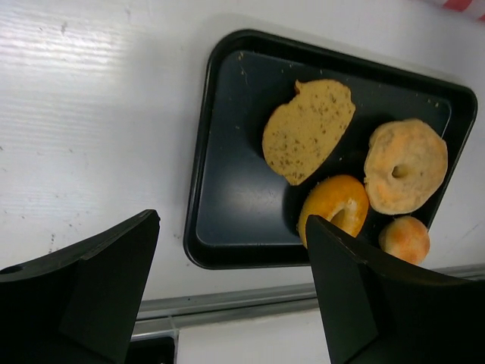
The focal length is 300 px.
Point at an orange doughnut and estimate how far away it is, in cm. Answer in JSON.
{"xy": [333, 208], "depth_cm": 32.6}
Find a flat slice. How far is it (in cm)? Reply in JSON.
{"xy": [308, 129], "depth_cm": 29.5}
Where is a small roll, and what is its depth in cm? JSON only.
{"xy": [404, 239], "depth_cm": 38.1}
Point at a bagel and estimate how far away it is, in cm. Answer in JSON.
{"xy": [406, 165], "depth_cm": 33.5}
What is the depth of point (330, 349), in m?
0.109
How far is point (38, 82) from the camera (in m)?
0.232
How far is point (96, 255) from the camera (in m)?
0.087
